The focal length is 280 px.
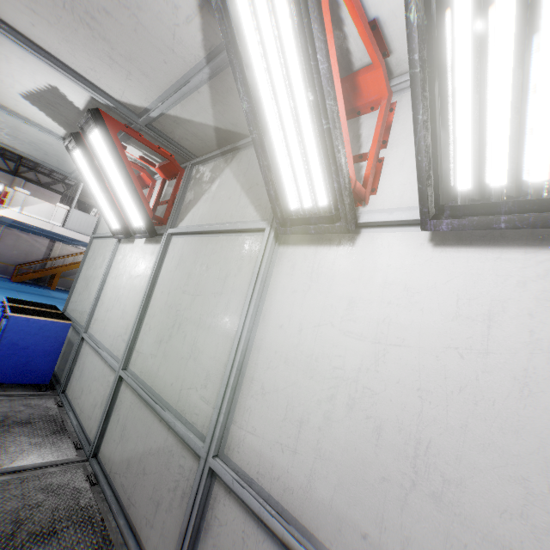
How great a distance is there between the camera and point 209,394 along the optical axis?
2.30 meters

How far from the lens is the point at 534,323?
114cm

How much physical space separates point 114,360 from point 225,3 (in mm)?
3900

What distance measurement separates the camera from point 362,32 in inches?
64.4

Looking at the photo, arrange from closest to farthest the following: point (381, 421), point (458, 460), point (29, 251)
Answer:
point (458, 460) < point (381, 421) < point (29, 251)

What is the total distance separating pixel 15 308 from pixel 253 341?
4.88 m

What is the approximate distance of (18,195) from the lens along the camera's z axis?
13.8 metres

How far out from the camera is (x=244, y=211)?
108 inches

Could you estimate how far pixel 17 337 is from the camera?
4.29 m

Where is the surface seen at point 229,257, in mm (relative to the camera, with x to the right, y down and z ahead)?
(-439, -171, 2676)

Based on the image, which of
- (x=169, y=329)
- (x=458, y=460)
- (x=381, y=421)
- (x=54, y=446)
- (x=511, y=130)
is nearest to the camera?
(x=511, y=130)

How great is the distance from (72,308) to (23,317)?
161cm

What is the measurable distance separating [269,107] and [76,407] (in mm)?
4876

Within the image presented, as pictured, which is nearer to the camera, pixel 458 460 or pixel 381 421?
pixel 458 460

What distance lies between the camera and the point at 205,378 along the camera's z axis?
94.0 inches

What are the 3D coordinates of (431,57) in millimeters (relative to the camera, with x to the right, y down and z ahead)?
(652, -905, 1143)

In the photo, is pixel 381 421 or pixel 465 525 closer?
pixel 465 525

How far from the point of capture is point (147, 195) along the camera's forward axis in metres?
4.64

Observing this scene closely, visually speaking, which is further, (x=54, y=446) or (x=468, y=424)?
(x=54, y=446)

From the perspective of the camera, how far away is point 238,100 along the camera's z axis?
103 inches

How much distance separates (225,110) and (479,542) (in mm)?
3444

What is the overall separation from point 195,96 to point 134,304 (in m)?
2.71

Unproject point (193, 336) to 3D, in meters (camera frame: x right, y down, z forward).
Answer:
(-0.79, 0.60, 2.69)
